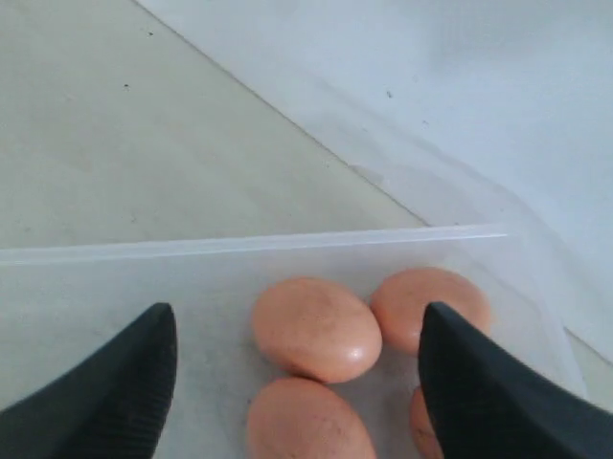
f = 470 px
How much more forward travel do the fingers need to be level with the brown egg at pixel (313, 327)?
6 centimetres
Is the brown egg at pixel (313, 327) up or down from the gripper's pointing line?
down
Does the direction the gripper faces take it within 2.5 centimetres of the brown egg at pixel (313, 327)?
no
